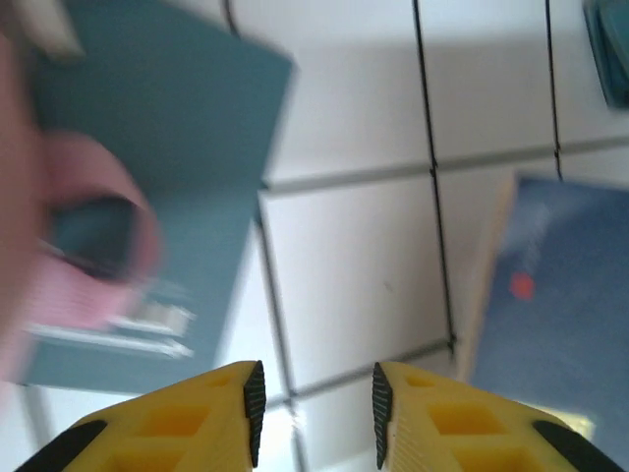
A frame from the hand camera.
[request] Is it more than 0.08 m from the camera to the pink strap @ 92,230? Write 1 for yes and 0 for no.
[reply] 1
[request] Say the depth of the teal book @ 147,167. Tell me briefly.
[reply] I'd say 0.146 m.
[request] Give the depth of the surface at 178,92 relative to the camera. Tell me briefly.
[reply] Around 0.149 m.
